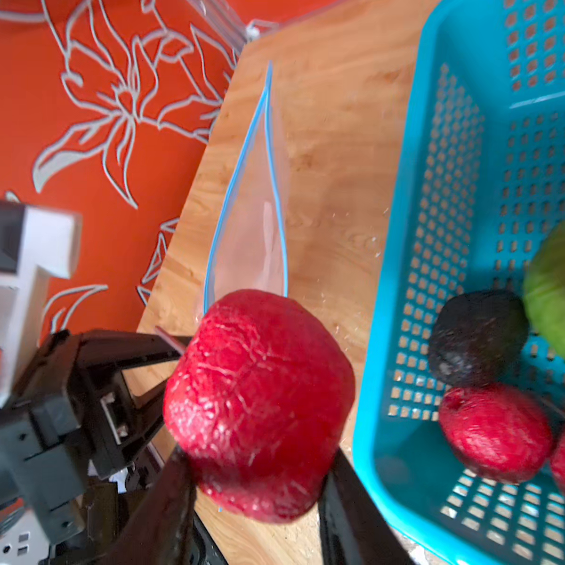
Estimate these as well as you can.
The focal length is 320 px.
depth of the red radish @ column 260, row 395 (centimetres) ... 8
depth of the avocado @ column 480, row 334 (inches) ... 8
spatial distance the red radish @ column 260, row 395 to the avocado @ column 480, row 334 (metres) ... 0.19
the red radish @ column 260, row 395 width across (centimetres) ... 5
